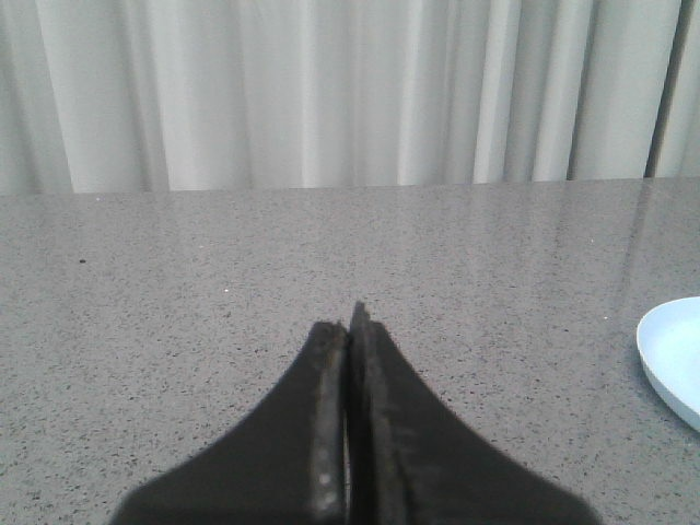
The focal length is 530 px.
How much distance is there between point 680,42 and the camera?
70.0cm

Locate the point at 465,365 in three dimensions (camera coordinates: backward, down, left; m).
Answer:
(-0.380, 0.090, -0.081)

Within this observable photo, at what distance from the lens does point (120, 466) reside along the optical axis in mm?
302

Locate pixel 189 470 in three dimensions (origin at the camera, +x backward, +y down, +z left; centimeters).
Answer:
(-6.3, 2.7, 1.9)

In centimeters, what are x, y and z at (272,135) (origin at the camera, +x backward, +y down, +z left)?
(-72.2, -13.9, 10.5)

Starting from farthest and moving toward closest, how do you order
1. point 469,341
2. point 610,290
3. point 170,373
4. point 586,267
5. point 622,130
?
point 622,130 → point 586,267 → point 610,290 → point 469,341 → point 170,373

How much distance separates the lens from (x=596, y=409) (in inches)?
13.40

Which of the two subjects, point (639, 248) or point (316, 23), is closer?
point (639, 248)

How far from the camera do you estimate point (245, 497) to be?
2.29 inches

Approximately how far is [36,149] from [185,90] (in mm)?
234

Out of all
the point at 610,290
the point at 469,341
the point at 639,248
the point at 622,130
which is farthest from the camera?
the point at 622,130

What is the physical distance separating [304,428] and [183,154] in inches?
26.96

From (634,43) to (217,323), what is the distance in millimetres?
629

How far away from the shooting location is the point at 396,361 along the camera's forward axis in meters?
0.099

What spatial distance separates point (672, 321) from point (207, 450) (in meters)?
0.427

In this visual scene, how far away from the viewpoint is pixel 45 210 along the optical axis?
0.667 metres

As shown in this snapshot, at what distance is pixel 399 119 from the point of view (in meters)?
0.719

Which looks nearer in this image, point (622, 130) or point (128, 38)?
point (128, 38)

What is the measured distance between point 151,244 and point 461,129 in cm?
42.7

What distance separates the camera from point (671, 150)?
75.9cm

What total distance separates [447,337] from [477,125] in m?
0.406

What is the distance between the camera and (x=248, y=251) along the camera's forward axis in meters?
0.554

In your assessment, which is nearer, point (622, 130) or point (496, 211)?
point (496, 211)
